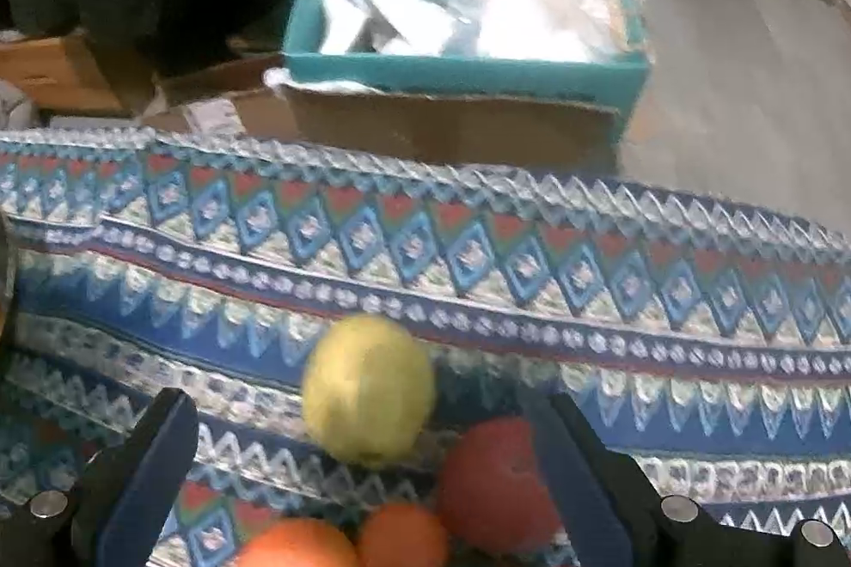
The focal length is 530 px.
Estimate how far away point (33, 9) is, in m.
0.580
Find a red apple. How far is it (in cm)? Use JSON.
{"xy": [492, 496], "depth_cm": 22.3}
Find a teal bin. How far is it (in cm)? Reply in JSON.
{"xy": [611, 85], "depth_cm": 43.7}
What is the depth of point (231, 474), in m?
0.285
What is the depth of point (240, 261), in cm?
34.6
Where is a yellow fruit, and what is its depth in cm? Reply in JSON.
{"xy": [368, 375], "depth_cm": 25.1}
